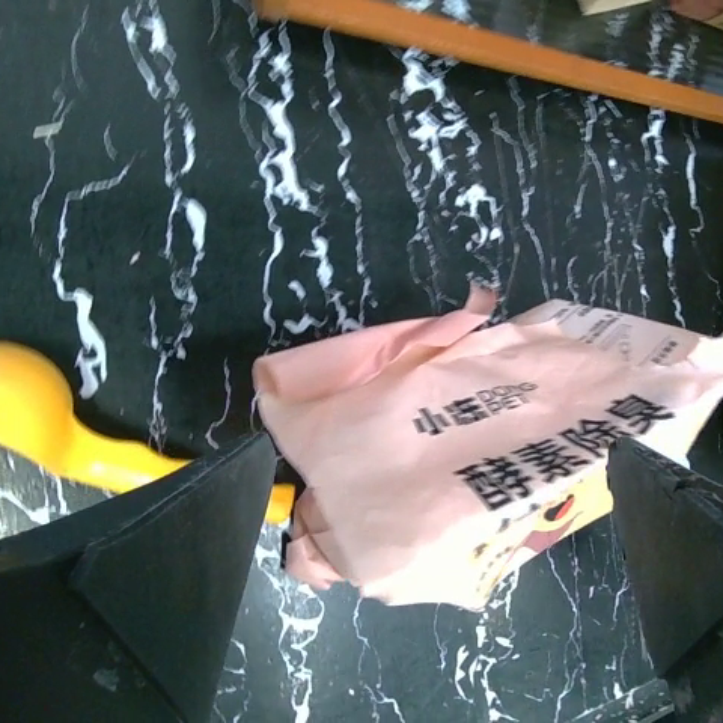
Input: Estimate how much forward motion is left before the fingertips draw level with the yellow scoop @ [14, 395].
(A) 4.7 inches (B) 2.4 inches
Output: B
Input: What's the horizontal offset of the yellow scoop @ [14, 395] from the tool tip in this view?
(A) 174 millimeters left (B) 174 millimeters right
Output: A
